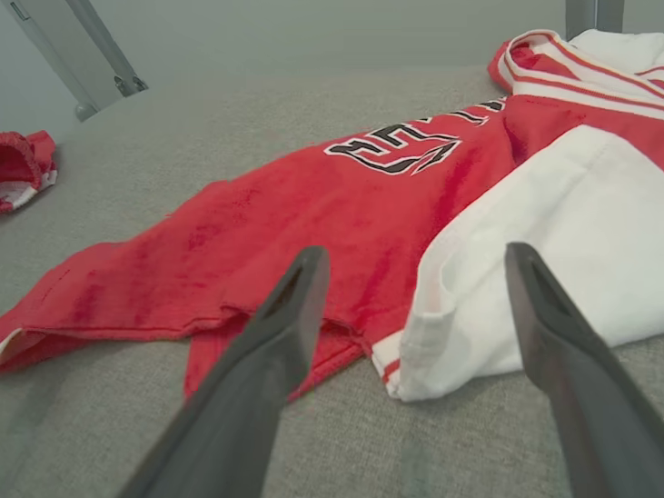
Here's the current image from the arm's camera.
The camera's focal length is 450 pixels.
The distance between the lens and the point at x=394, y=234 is 18.7 cm.
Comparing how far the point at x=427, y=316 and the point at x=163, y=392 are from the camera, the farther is the point at x=163, y=392.
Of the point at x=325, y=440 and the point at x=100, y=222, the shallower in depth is the point at x=325, y=440.
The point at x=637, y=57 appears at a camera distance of 25.0 cm.
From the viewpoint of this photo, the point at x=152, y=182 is 36.2 cm away.
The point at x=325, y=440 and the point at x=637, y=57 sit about 28.3 cm from each other.
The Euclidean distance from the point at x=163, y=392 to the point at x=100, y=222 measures 17.8 cm.
